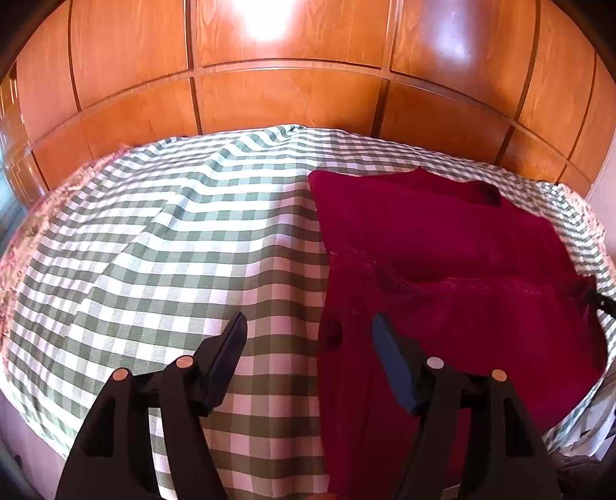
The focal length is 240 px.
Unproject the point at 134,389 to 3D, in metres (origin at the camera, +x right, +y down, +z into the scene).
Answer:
(-0.057, 0.044, 0.054)

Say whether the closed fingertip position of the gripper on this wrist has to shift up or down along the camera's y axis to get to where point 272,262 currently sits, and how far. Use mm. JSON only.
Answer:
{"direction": "up", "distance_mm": 30}

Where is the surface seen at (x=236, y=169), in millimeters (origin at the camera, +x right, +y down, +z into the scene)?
(-93, -118, 291)

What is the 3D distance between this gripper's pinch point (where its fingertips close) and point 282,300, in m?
0.050

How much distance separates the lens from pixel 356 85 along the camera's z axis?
1.217 feet

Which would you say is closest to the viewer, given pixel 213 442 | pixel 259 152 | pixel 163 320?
pixel 213 442

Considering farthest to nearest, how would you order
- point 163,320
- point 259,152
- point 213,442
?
1. point 259,152
2. point 163,320
3. point 213,442

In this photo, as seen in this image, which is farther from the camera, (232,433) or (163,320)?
(163,320)

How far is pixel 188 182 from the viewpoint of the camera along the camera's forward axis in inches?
9.93

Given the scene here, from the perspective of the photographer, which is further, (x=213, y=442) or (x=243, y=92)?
(x=243, y=92)

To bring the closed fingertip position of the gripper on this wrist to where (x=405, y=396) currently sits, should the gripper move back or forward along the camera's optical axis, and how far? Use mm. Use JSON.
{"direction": "back", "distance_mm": 69}

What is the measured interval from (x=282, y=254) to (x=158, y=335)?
12.8 cm

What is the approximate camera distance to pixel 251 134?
33.4 centimetres

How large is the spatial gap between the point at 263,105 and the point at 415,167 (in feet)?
1.051

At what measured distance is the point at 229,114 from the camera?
415 millimetres

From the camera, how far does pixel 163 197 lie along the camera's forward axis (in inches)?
10.10

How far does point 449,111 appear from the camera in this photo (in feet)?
1.258

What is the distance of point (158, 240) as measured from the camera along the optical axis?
0.212 m

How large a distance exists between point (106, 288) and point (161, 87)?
0.453 metres

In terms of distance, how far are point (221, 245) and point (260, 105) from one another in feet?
1.152

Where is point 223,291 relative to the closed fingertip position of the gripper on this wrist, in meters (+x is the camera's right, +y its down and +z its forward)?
(-0.070, -0.006, 0.059)

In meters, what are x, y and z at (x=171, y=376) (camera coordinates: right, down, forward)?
(-0.044, 0.039, 0.061)

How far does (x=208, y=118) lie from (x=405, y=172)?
1.359 ft

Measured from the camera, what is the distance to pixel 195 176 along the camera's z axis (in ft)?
0.855

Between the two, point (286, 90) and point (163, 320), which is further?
point (286, 90)

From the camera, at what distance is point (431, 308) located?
0.445ft

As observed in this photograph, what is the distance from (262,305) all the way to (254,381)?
0.059 metres
